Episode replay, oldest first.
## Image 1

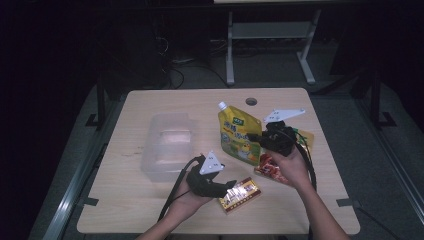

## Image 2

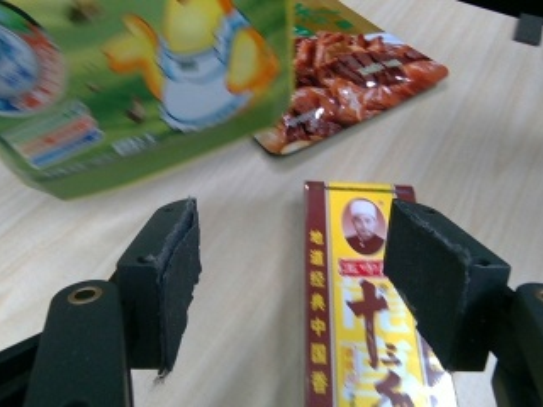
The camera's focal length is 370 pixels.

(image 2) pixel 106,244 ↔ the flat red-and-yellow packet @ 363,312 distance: 14.0 centimeters
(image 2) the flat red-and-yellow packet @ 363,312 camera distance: 16.0 centimeters
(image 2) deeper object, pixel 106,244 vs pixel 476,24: pixel 476,24
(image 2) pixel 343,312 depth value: 16.0 centimeters
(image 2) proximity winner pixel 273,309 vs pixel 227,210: pixel 273,309
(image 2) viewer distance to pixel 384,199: 19.4 centimeters
